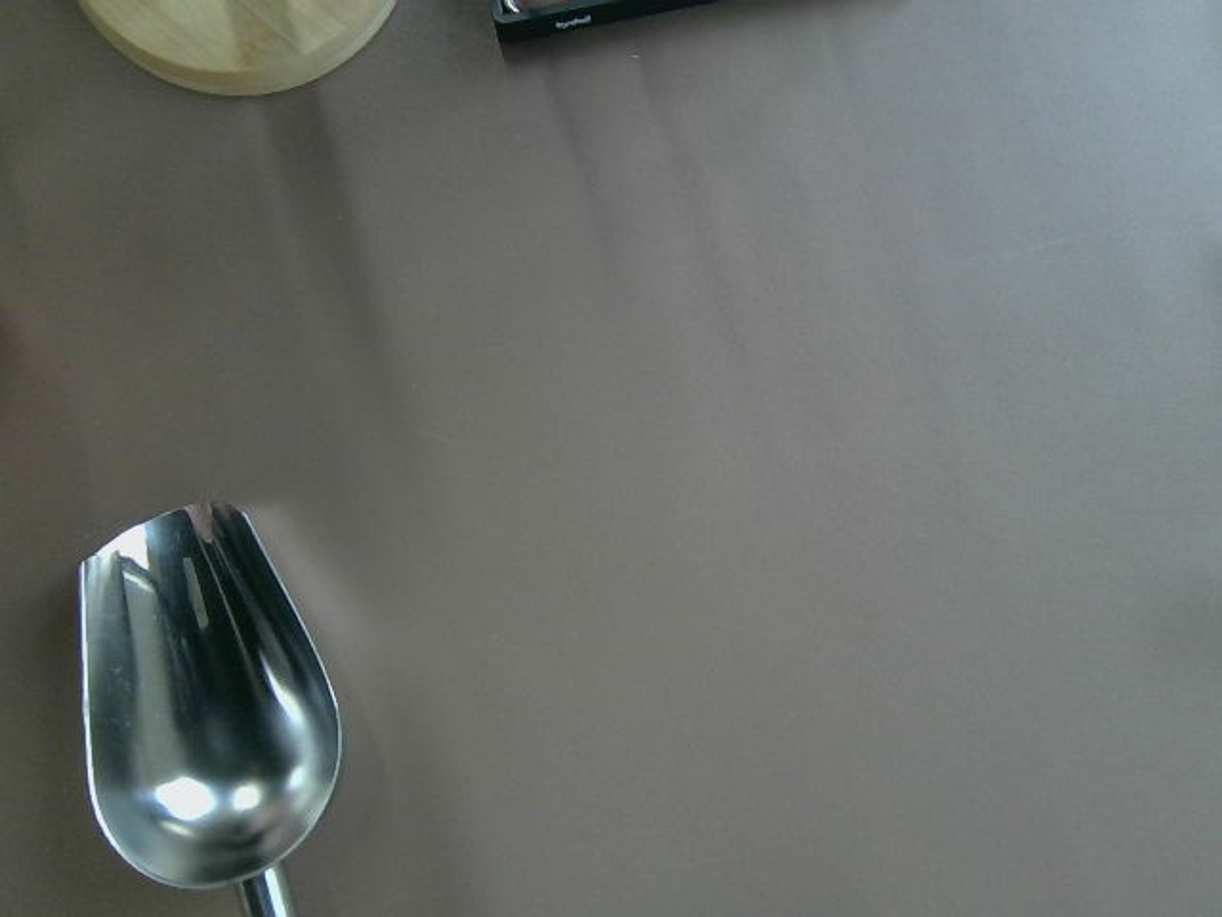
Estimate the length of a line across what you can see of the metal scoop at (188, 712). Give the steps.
Actual size ~ 9.8 cm
Edge pixels: (83, 716), (336, 707)
Apparent size = sqrt((336 - 83)**2 + (716 - 707)**2) = 253 px
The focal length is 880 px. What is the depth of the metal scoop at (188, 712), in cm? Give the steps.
Distance = focal length * actual size / apparent size = 880 * 9.8 / 253 = 34.1 cm
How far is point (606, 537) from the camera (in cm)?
38.4
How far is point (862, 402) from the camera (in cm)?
39.2
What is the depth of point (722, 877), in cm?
38.0
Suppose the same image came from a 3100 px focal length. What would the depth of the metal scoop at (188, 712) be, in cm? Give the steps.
Distance = focal length * actual size / apparent size = 3100 * 9.8 / 253 = 120.1 cm
